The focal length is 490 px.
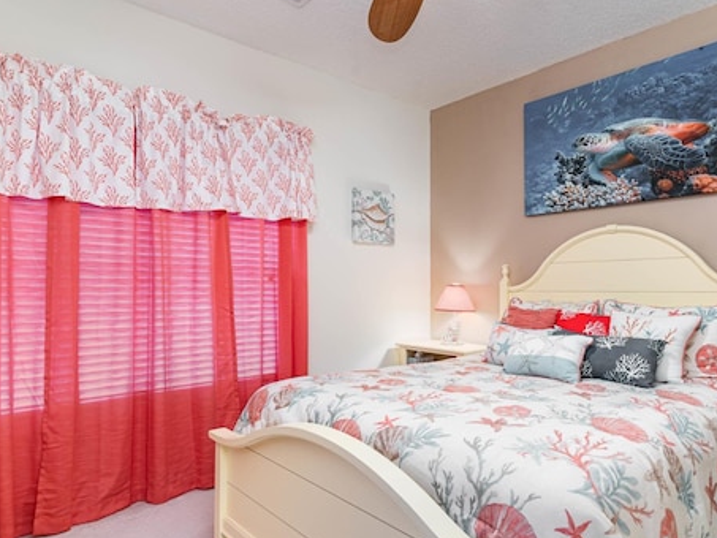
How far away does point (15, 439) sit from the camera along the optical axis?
7.41ft

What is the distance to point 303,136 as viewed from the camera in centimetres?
323

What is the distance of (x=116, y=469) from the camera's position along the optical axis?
2492mm

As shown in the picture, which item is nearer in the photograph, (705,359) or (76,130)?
(705,359)

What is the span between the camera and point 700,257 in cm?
250

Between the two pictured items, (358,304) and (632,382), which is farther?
(358,304)

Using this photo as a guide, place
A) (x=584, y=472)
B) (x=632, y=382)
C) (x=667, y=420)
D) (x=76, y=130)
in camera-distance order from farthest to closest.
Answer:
(x=76, y=130)
(x=632, y=382)
(x=667, y=420)
(x=584, y=472)

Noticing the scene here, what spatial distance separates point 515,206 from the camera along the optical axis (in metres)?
3.41

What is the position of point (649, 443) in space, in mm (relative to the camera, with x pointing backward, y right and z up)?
(-1240, 773, -464)

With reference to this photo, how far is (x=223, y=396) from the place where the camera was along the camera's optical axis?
285 centimetres

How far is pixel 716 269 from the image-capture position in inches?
96.5

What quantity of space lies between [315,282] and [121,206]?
1261mm

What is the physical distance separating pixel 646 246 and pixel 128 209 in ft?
9.09

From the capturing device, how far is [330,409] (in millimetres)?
1680

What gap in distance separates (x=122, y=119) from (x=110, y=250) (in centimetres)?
66

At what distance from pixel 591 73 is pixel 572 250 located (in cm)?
110

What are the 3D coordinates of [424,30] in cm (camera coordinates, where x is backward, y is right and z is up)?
(-284, 39, 135)

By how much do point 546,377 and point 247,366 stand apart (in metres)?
1.74

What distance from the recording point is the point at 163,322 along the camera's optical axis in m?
2.68

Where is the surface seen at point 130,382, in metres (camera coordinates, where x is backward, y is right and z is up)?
(-2.58, -1.16, -0.58)

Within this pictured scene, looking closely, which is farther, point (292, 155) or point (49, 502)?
point (292, 155)

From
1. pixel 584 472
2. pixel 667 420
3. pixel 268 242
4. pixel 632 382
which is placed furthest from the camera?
pixel 268 242

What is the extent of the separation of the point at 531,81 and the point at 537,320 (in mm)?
1704
